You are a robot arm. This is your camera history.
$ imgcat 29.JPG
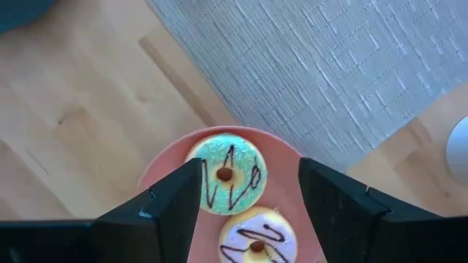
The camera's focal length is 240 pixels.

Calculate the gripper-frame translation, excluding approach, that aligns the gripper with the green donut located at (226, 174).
1.8 cm to the left, then 6.2 cm down
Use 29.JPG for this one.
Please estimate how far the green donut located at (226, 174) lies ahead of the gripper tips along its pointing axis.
10.1 cm
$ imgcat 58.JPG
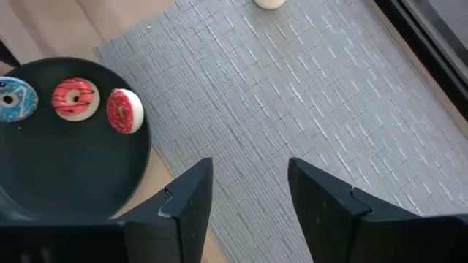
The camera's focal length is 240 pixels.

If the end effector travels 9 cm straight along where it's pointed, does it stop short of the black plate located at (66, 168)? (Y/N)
Y
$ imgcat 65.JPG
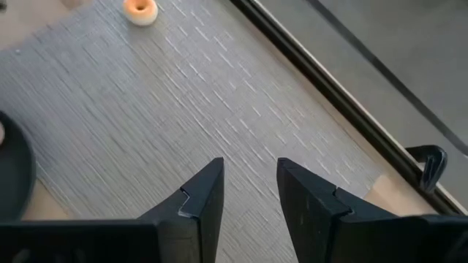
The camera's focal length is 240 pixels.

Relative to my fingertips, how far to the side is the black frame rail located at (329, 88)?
14.0 cm to the right
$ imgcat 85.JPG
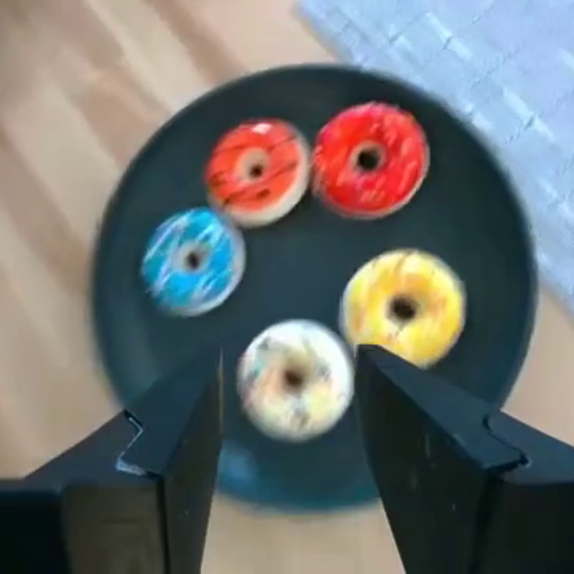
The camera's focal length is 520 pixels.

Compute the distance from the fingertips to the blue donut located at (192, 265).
14.5 cm
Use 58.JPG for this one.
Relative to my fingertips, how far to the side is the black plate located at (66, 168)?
20.2 cm to the left
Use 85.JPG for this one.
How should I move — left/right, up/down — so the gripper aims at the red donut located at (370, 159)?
4.2 cm to the right, then 2.8 cm up
